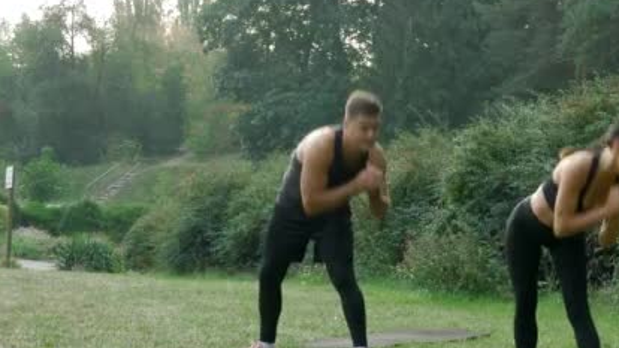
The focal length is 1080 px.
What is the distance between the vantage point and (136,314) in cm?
1090

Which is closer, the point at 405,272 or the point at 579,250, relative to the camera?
the point at 579,250

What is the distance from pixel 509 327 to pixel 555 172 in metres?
5.01

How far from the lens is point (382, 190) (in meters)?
7.01

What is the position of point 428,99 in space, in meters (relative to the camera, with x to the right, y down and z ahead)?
(4.71, -2.96, 42.50)

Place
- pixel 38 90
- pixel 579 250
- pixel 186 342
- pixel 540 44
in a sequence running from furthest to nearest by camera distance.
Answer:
pixel 38 90
pixel 540 44
pixel 186 342
pixel 579 250

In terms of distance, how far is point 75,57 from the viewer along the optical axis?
6298 cm

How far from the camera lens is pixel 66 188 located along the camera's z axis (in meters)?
52.7

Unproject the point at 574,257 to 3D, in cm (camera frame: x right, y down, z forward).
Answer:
(149, 47, 599)

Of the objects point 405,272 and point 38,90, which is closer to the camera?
point 405,272

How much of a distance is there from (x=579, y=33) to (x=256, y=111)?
16269mm

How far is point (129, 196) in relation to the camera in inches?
2228

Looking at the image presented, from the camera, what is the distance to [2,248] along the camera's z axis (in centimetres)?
3263

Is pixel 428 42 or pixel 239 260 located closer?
pixel 239 260

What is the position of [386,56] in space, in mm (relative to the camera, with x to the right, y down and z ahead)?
(3092, -4741, 43172)

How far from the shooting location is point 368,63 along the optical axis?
45788 millimetres

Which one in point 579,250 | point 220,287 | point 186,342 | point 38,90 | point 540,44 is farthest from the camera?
point 38,90

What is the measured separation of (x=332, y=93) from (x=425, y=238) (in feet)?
90.3

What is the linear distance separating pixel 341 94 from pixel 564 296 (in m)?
38.6

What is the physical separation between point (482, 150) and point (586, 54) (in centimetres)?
1763

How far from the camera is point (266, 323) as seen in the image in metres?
7.49

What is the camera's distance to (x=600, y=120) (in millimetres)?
16119

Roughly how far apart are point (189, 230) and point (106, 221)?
1659 centimetres
